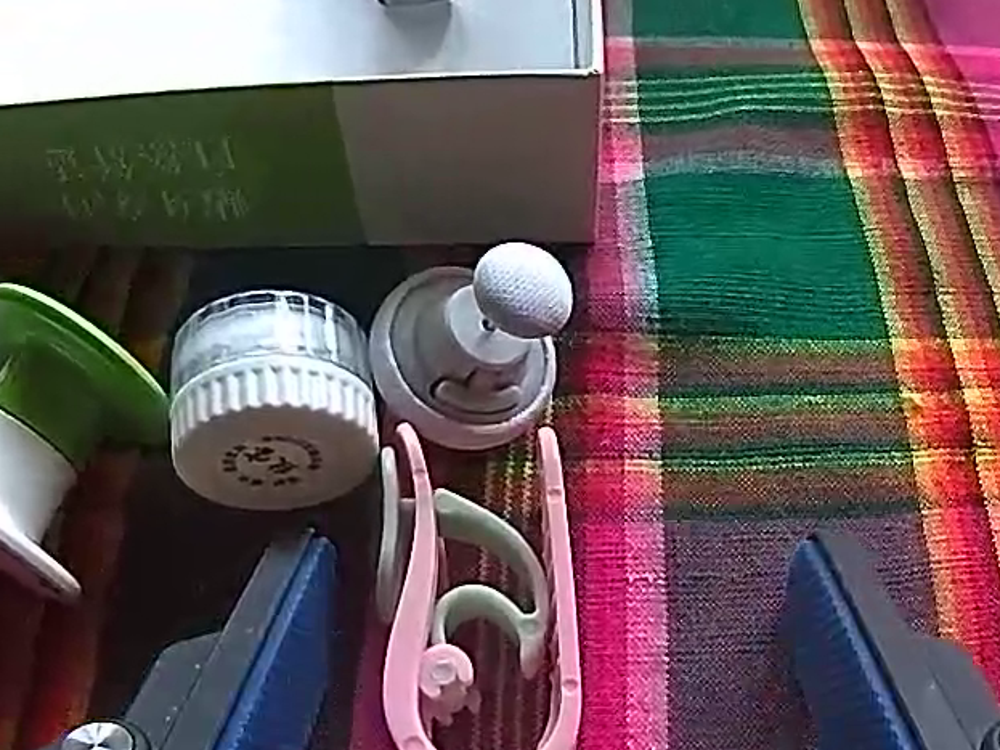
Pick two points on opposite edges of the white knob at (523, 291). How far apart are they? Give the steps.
Actual size: about 1.2 cm
Opposite edges: (474, 291), (572, 291)
Size in the image = 572 - 474 = 98 px
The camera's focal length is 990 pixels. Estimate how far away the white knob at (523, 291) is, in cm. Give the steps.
Distance = focal length * actual size / size in the image = 990 * 1.2 / 98 = 12.1 cm
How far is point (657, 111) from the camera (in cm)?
18.0
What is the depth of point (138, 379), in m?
0.117
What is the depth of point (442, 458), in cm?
13.5
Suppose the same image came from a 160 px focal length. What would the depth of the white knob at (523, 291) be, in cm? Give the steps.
Distance = focal length * actual size / size in the image = 160 * 1.2 / 98 = 2.0 cm
